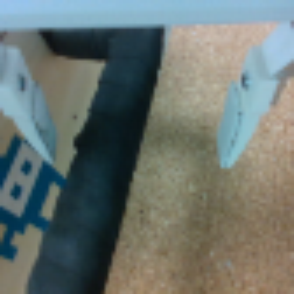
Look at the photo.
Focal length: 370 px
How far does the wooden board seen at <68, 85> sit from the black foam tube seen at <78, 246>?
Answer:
The real-world distance between the black foam tube seen at <78, 246> and the wooden board seen at <68, 85> is approximately 14.8 centimeters.
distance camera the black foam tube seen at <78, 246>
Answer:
The camera sees the black foam tube seen at <78, 246> at a depth of 15.1 centimeters.
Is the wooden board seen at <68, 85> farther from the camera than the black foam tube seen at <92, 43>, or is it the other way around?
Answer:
Between the wooden board seen at <68, 85> and the black foam tube seen at <92, 43>, the one lying at greater depth is the wooden board.
